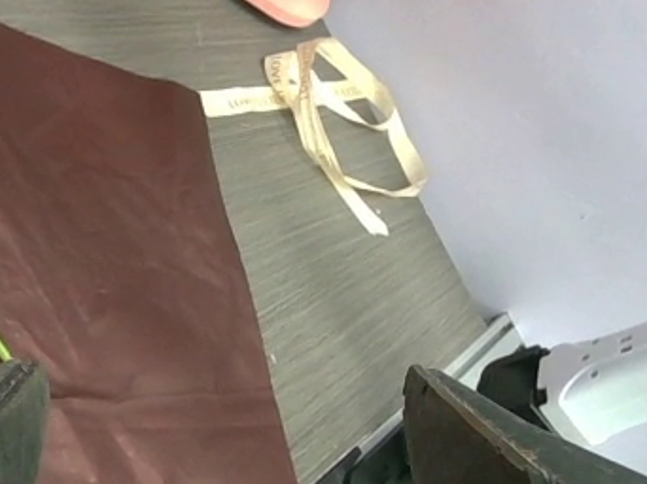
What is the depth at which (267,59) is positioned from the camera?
0.75m

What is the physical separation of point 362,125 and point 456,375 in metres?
0.29

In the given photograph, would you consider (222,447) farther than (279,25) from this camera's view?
No

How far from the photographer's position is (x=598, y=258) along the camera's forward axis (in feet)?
2.79

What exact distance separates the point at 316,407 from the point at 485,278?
0.40 m

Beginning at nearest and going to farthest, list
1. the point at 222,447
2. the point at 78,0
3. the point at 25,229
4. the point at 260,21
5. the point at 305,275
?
the point at 25,229 < the point at 222,447 < the point at 78,0 < the point at 305,275 < the point at 260,21

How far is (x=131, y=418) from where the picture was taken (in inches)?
17.75

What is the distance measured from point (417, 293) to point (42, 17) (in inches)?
17.57

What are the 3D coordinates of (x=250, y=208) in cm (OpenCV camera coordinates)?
(-6.3, -2.8, 63.2)

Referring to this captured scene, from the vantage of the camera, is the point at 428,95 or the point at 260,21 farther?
the point at 428,95

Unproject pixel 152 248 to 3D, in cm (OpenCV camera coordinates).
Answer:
(-12.3, 0.5, 52.6)

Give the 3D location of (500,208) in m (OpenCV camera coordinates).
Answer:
(0.201, -0.037, 0.886)

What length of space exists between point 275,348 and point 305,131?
0.798 feet

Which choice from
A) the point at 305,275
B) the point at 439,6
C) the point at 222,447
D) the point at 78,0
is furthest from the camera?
the point at 439,6

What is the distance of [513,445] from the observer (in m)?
0.10

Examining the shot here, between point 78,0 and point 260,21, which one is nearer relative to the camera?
point 78,0

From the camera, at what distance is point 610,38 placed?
0.79 m

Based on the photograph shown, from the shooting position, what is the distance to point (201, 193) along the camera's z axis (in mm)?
593

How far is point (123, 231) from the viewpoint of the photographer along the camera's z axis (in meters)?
0.51

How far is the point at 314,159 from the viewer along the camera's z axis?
74.0cm

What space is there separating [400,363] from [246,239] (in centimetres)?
20.1

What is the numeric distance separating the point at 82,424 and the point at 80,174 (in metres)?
0.18

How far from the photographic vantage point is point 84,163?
20.14 inches
